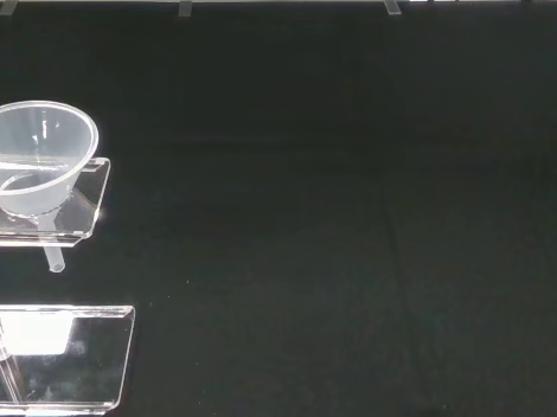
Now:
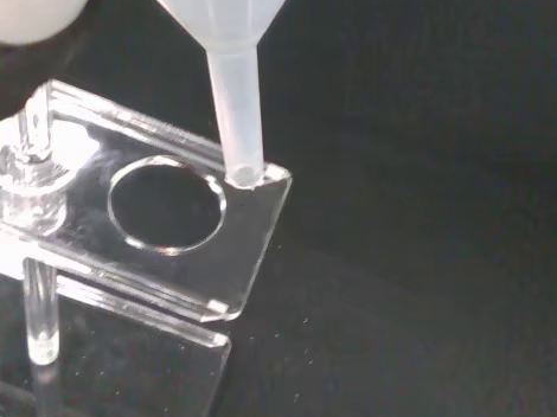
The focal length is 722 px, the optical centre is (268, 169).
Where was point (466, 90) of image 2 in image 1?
[273, 101]
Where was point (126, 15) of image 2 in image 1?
hidden
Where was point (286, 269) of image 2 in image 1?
[165, 253]
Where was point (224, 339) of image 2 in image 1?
[130, 308]
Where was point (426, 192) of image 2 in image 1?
[256, 175]
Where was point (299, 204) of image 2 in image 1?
[165, 210]
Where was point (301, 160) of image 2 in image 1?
[160, 181]
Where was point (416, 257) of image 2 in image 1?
[257, 219]
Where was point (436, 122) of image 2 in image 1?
[255, 128]
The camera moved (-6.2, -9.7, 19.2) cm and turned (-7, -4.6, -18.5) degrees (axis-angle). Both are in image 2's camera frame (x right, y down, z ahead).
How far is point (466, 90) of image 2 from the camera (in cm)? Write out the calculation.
Match in image 1: (273, 101)
Lens distortion: small
Without the rotation = (273, 101) rotated by (7, 4.6, 18.5) degrees = (367, 26)
Disparity in x = 367 − 466 = -99 px
Pixels from centre = 367 − 268 = 99 px
Depth = (focal length × move right − pixels from centre × move ahead) / disparity = (722 × (-6.2) − 99 × 19.2) / (-99) = (-4476.4 − 1900.8) / (-99) = -6377.2 / (-99) = 64.4 cm
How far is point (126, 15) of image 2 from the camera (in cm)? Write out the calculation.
Match in image 1: hidden, so can't triangulate
Depth ≈ 62.2 cm
